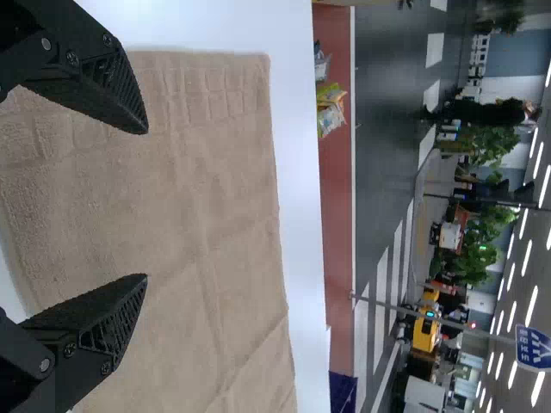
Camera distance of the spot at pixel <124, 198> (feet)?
About 0.9 ft.

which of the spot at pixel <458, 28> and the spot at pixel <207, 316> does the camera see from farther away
The spot at pixel <458, 28>.

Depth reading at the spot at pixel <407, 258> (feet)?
About 21.8 ft.

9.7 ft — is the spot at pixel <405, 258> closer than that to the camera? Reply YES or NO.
NO.

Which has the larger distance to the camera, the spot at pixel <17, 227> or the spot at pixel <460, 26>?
The spot at pixel <460, 26>.

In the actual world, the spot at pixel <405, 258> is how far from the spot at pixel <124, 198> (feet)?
About 22.3 ft.

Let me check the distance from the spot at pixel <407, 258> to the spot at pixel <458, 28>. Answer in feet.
About 20.3 ft.

